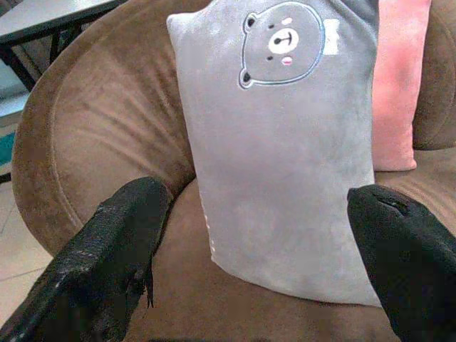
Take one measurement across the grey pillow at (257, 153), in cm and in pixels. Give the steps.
Actual span ≈ 21.7 cm
Edges: (193, 154), (371, 152)
Apparent span = sqrt((371 - 193)^2 + (154 - 152)^2) = 178 px
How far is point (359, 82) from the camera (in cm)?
28.4
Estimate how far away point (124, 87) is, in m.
0.575
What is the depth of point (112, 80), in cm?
56.6
